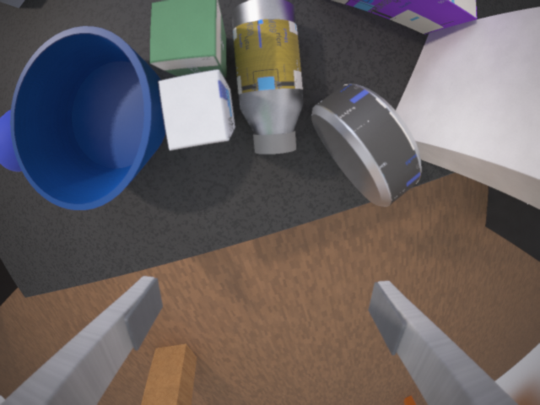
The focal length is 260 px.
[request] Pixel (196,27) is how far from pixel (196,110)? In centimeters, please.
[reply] 5
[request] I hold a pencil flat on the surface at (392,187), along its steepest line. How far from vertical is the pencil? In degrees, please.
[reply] 67
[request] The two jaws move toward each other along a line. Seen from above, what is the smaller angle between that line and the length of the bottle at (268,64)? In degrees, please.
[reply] 84
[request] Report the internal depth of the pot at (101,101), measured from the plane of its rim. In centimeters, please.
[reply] 7
